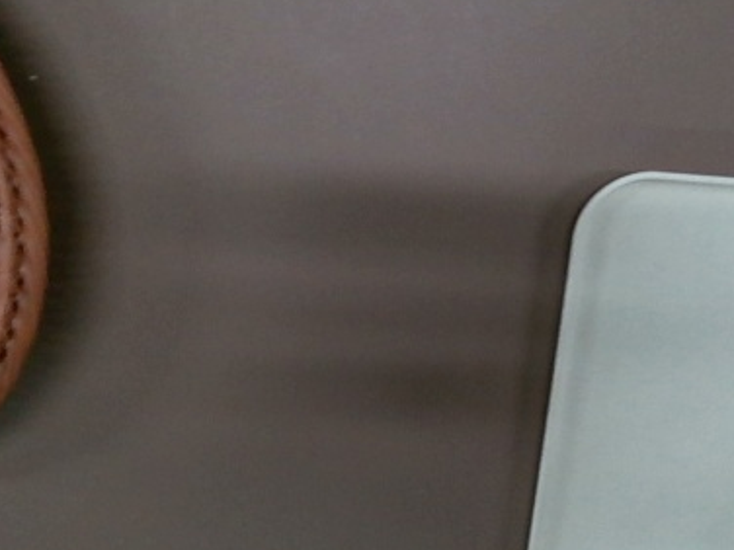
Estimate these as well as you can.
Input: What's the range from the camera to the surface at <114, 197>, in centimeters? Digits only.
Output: 37.3
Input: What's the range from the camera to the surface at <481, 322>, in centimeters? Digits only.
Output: 38.0
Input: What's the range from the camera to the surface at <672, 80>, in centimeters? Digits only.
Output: 34.7
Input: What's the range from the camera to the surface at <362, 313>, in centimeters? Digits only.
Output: 38.2
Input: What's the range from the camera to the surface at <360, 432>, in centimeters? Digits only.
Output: 39.9
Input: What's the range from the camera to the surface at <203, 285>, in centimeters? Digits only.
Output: 38.3
